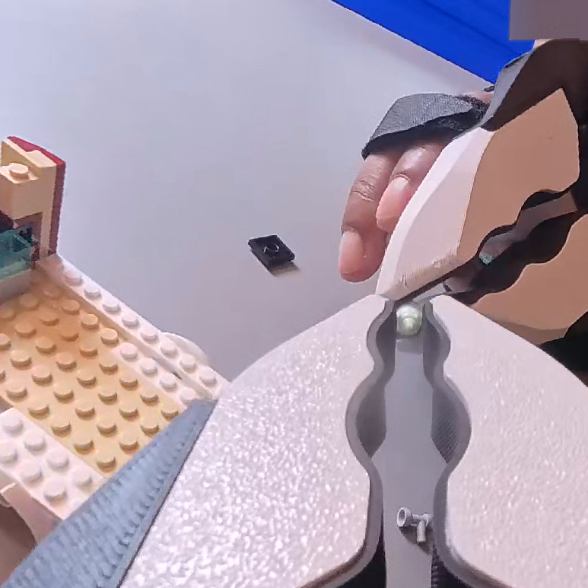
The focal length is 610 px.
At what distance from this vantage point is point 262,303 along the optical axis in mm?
273

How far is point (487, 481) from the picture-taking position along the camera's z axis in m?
0.076

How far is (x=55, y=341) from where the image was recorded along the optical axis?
0.203 meters

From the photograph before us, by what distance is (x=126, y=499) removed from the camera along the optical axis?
0.268 ft

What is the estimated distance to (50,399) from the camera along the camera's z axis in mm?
188

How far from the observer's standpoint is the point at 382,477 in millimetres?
226

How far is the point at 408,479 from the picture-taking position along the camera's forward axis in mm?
224

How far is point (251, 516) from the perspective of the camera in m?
0.076

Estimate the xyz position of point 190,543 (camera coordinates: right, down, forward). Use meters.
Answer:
(-0.012, 0.030, 0.074)

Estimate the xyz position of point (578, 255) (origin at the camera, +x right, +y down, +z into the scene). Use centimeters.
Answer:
(8.7, -1.1, 17.6)

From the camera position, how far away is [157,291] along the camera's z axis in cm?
26.0
